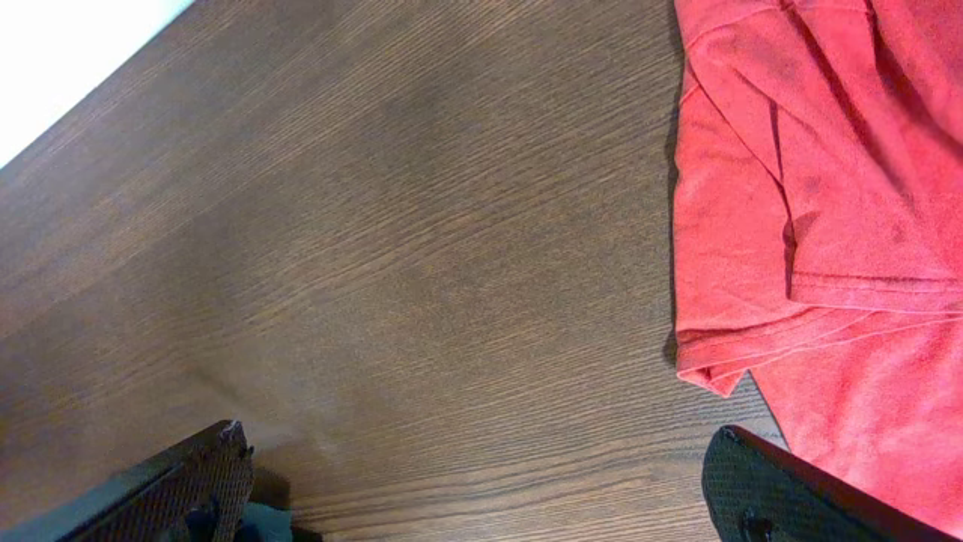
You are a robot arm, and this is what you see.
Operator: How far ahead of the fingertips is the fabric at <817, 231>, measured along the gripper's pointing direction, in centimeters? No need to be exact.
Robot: Around 14 centimeters forward.
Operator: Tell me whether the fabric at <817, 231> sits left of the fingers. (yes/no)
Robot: No.
